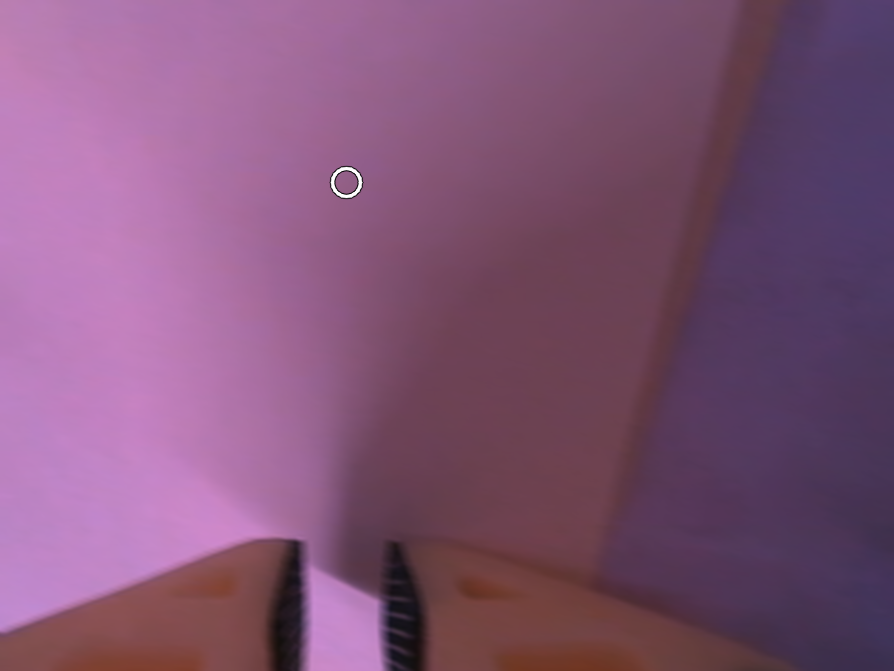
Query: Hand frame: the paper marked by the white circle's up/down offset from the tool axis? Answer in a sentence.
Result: Jog 1.6 inches up.
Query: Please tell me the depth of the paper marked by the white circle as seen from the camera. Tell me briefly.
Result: 3.2 inches.
